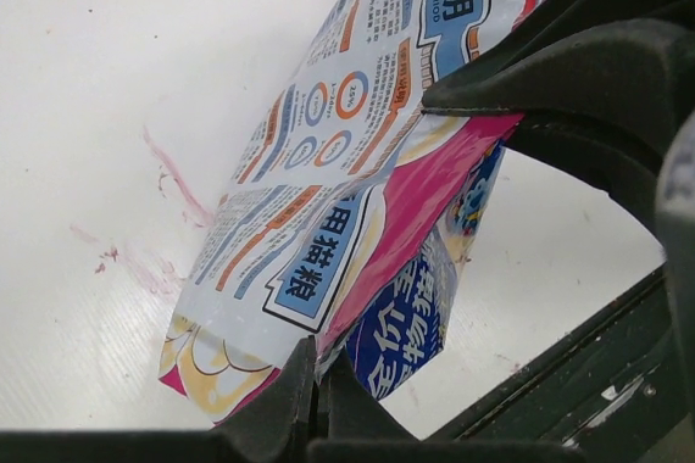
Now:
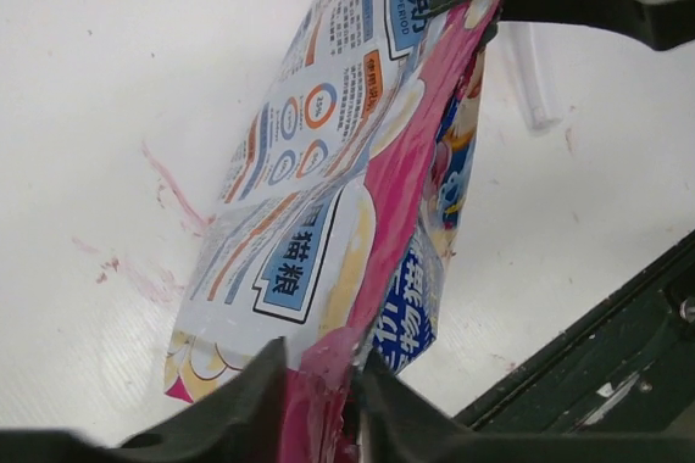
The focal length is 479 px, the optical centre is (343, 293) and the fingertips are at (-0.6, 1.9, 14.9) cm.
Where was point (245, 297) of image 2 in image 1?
[257, 295]
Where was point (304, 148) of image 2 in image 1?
[328, 136]
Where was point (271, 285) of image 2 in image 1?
[284, 286]
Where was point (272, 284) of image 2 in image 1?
[286, 285]
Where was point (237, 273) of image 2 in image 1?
[250, 268]
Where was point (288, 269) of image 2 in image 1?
[305, 273]
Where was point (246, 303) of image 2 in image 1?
[257, 301]
